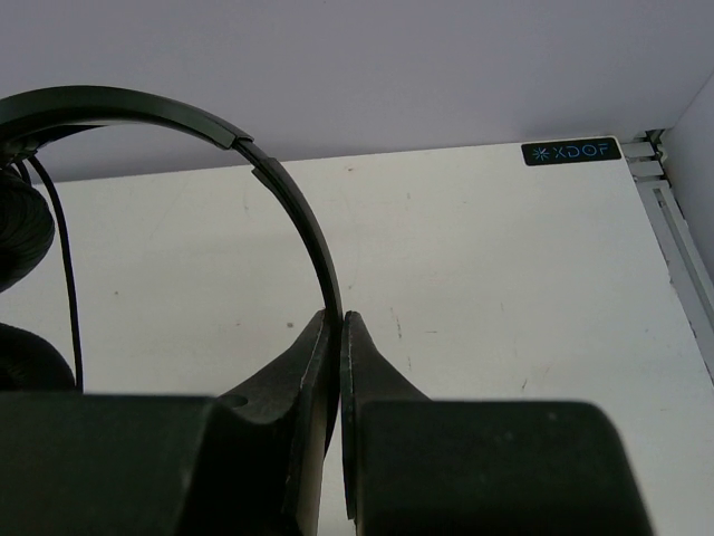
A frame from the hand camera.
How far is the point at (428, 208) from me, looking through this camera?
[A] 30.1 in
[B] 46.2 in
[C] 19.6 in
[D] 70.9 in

C

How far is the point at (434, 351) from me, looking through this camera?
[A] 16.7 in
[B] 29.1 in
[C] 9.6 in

A

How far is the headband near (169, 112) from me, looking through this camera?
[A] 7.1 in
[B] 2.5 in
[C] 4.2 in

C

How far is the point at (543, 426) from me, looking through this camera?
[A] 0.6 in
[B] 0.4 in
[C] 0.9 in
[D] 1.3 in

D

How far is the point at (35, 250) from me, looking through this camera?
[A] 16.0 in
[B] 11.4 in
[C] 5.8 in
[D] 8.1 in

C

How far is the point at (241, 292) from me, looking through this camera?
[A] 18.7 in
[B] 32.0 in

A

